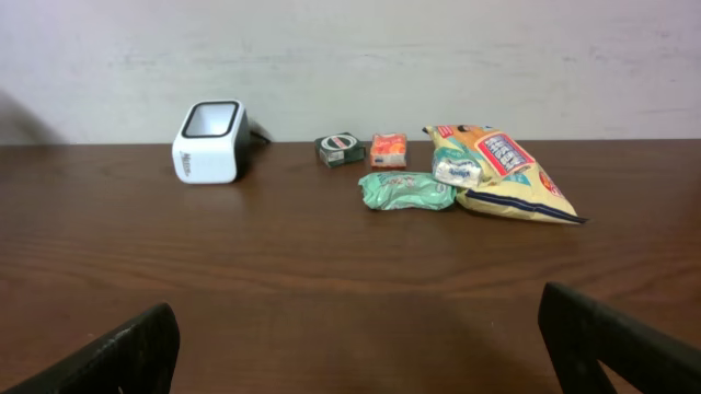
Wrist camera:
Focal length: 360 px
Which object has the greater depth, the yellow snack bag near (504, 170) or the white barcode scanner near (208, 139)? Between the yellow snack bag near (504, 170) and the white barcode scanner near (208, 139), the object deeper in the scene is the white barcode scanner.
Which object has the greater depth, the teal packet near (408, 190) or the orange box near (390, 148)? Between the teal packet near (408, 190) and the orange box near (390, 148), the object deeper in the scene is the orange box.
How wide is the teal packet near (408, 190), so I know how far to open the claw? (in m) Width-wise, the teal packet near (408, 190) comes in at 0.041 m.
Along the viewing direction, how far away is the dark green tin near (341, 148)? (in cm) The dark green tin near (341, 148) has a depth from the camera of 52.1 cm.
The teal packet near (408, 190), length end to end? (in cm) Along its longest axis, the teal packet near (408, 190) measures 10.7 cm.
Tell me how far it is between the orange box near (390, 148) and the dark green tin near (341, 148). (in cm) Going straight from the orange box near (390, 148) to the dark green tin near (341, 148) covers 7.2 cm.
